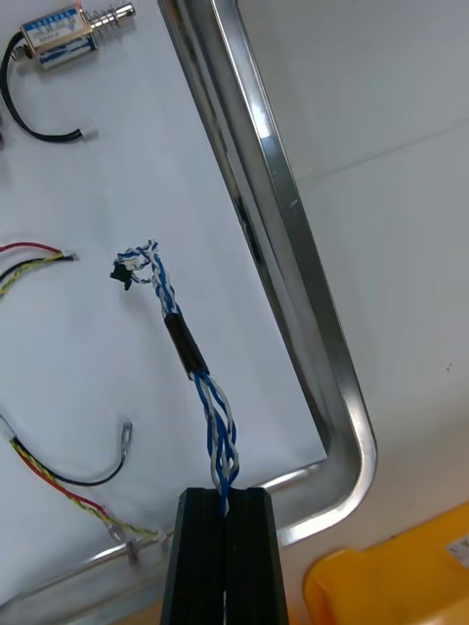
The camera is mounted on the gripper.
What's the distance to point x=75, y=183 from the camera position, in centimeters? 19.8 cm.
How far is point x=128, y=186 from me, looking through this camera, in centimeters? Approximately 20.2 cm.
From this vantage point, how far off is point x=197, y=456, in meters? The camera is 0.225 m from point x=197, y=456.
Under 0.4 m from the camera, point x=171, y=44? yes
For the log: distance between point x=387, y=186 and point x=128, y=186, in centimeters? approx 14.8 cm
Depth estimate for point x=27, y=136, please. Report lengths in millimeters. Its depth is about 192 mm.
